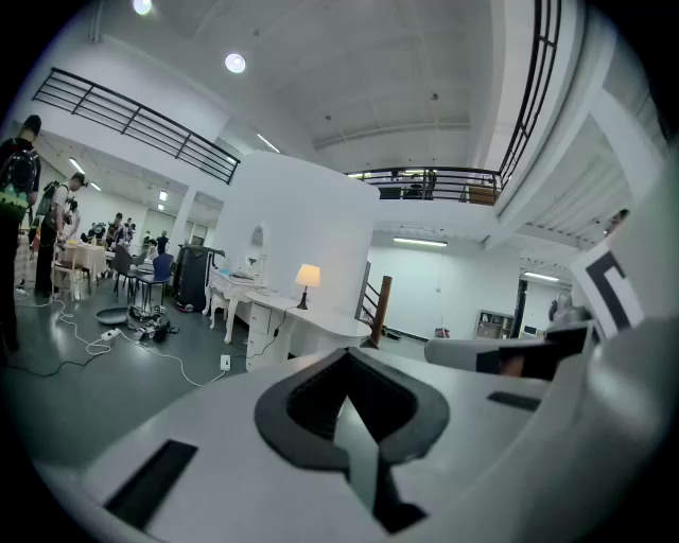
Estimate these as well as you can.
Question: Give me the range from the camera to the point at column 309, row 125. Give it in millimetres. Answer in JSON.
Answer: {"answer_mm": 4507}

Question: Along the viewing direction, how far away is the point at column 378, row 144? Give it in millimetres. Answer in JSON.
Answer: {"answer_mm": 4779}

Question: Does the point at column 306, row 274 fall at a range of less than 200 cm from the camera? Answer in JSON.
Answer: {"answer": true}

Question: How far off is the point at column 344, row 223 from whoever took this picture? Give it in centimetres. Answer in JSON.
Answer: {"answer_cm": 162.3}

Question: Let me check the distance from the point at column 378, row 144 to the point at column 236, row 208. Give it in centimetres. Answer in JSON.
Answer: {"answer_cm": 508.9}

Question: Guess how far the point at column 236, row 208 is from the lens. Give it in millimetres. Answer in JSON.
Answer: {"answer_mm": 2922}

